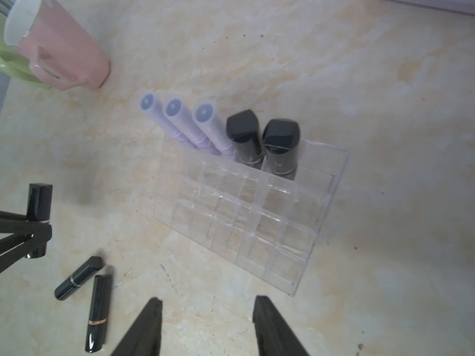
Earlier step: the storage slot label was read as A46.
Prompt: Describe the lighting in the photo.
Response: Fairly even, slightly dim

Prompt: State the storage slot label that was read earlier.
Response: The storage slot label was A46.

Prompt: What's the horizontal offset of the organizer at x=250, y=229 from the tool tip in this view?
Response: Right: 42 mm

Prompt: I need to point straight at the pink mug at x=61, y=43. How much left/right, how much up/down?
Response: Left: 191 mm and up: 119 mm

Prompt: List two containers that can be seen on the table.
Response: Pink mug, clear compartmented organizer

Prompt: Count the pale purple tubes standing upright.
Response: Three

